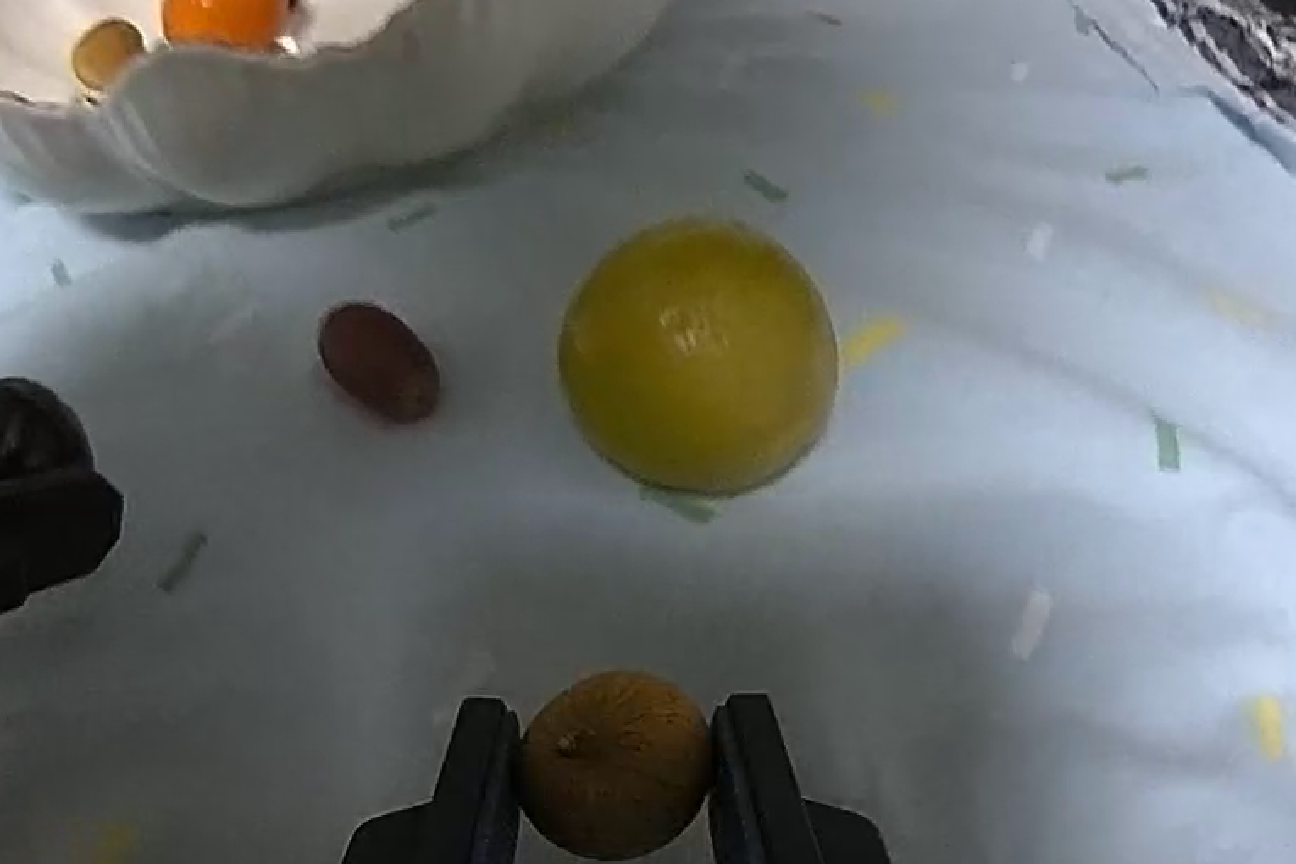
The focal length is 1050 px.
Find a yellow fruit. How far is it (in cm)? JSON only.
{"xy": [697, 337], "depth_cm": 16.7}
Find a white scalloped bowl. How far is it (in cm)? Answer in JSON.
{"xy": [387, 77], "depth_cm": 21.6}
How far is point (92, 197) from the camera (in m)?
0.238
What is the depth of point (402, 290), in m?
0.240
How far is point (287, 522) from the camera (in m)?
0.193
